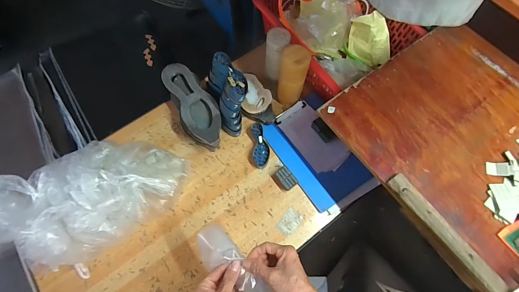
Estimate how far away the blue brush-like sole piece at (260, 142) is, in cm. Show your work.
Edges: (259, 123), (261, 168)
Actual size ≈ 13.8 cm
Size in pixels = sqrt((261 - 259)^2 + (168 - 123)^2) = 45 px
Focal length ≈ 260 px
Distance from the camera = focal length * actual size / size in pixels = 260 * 13.8 / 45 = 79.7 cm
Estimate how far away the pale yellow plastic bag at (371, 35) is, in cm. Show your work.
Edges: (373, 11), (373, 66)
Actual size ≈ 17.9 cm
Size in pixels = 66 - 11 = 55 px
Distance from the camera = focal length * actual size / size in pixels = 260 * 17.9 / 55 = 84.6 cm
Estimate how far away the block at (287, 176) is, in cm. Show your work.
Edges: (278, 168), (293, 187)
Actual size ≈ 6.7 cm
Size in pixels = sqrt((293 - 278)^2 + (187 - 168)^2) = 24 px
Distance from the camera = focal length * actual size / size in pixels = 260 * 6.7 / 24 = 72.6 cm
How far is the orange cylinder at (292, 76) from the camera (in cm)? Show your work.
Edges: (299, 44), (283, 105)
Actual size ≈ 18.5 cm
Size in pixels = sqrt((299 - 283)^2 + (105 - 44)^2) = 63 px
Distance from the camera = focal length * actual size / size in pixels = 260 * 18.5 / 63 = 76.3 cm
